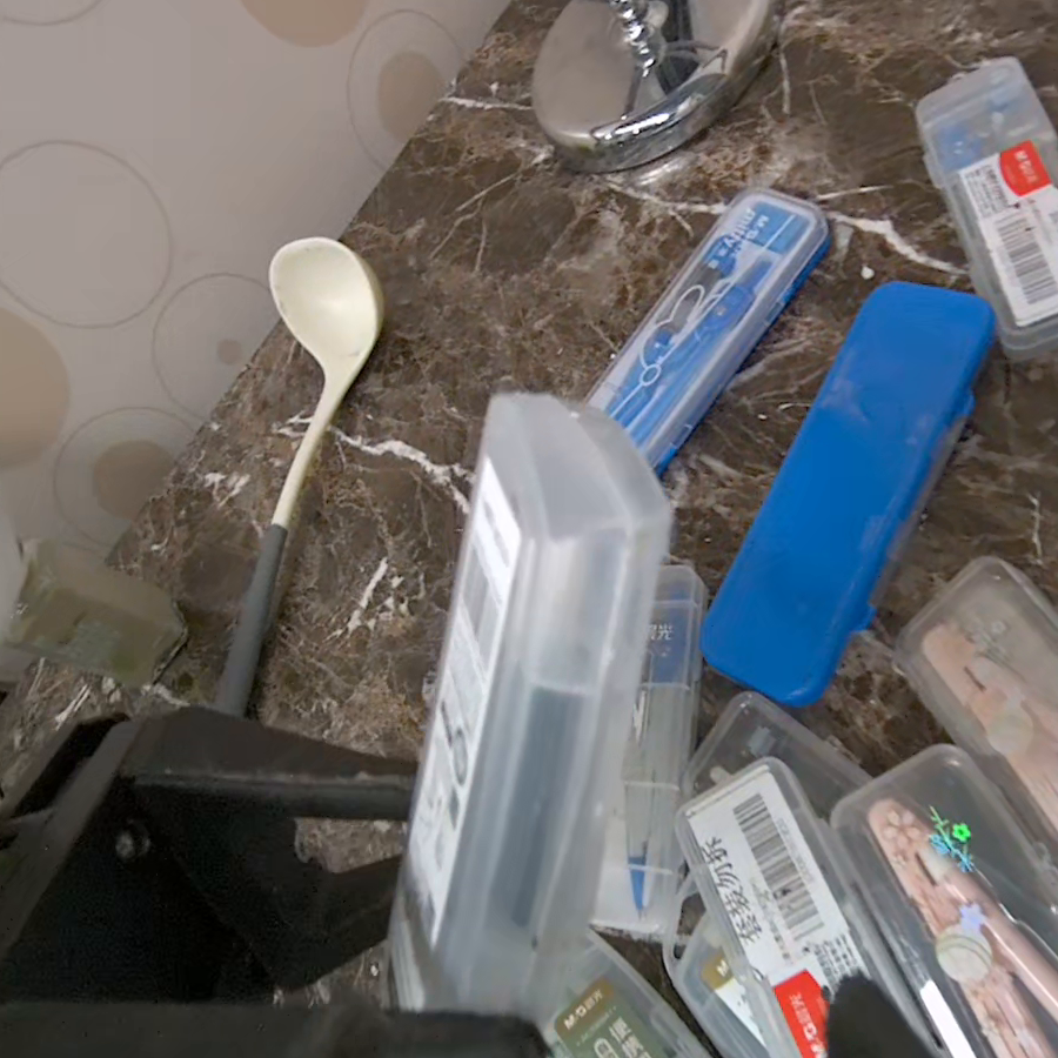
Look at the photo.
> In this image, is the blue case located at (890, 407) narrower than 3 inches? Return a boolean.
true
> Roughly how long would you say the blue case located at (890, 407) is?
6.2 inches
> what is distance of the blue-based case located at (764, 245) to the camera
13.8 inches
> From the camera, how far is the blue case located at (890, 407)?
11.5 inches
